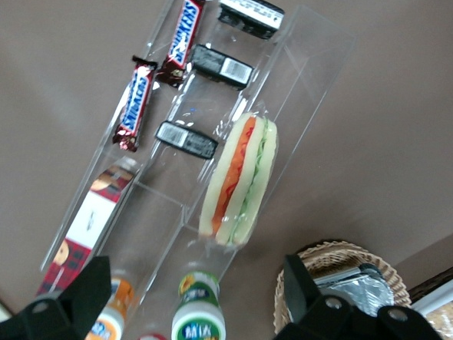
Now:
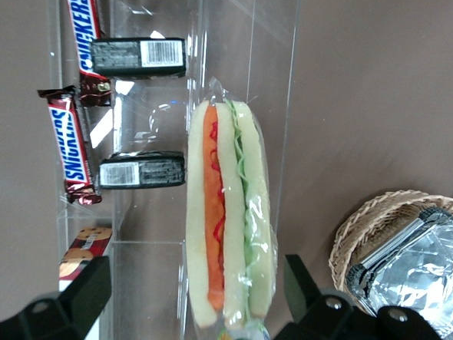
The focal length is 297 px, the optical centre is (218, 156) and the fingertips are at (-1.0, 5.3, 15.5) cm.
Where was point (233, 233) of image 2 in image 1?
[239, 194]
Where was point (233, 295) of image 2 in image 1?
[227, 224]
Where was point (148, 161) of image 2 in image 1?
[195, 134]
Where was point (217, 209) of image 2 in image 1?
[234, 177]
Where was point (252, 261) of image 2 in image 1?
[244, 213]
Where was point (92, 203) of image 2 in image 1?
[128, 149]
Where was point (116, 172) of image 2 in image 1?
[171, 132]
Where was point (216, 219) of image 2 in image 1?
[231, 182]
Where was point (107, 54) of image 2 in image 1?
[202, 56]
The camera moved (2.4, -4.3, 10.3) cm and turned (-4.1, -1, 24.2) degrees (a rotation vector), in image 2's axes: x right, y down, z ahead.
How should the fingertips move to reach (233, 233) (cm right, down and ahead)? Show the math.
In image 1: (239, 194)
Lens distortion: small
Corrected for the turn = (239, 194) rotated by (4.1, 1, -24.2) degrees = (253, 160)
Disparity in y = 160 − 233 = -73 px
Pixels from centre = 160 − 156 = 4 px
Depth = (focal length × move down − pixels from centre × move ahead) ÷ disparity = (297 × (-4.3) − 4 × 10.3) ÷ (-73) = (-1277.1 − 41.2) ÷ (-73) = -1318.3 ÷ (-73) = 18.1 cm
Right of the camera = (x − centre x) × depth ÷ focal length = (233 − 218) × 18.1 ÷ 297 = 0.9 cm
Down from the camera = (y − centre y) × depth ÷ focal length = (233 − 156) × 18.1 ÷ 297 = 4.7 cm
Offset = (right, down, depth) − fingertips = (0.9, 4.7, 18.1) − (-1.0, 5.3, 15.5) = (1.9, -0.6, 2.6) cm
Is that point where the fingertips would close? no
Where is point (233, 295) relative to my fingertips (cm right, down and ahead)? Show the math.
In image 1: (227, 224)
Lens distortion: small
Corrected for the turn = (227, 224) rotated by (4.1, 1, -24.2) degrees = (254, 192)
Disparity in y = 192 − 295 = -103 px
Pixels from centre = 192 − 156 = 36 px
Depth = (focal length × move down − pixels from centre × move ahead) ÷ disparity = (297 × (-4.3) − 36 × 10.3) ÷ (-103) = (-1277.1 − 370.8) ÷ (-103) = -1647.9 ÷ (-103) = 16.0 cm
Right of the camera = (x − centre x) × depth ÷ focal length = (233 − 218) × 16.0 ÷ 297 = 0.8 cm
Down from the camera = (y − centre y) × depth ÷ focal length = (295 − 156) × 16.0 ÷ 297 = 7.5 cm
Offset = (right, down, depth) − fingertips = (0.8, 7.5, 16.0) − (-1.0, 5.3, 15.5) = (1.8, 2.2, 0.5) cm
Is that point where the fingertips would close? no
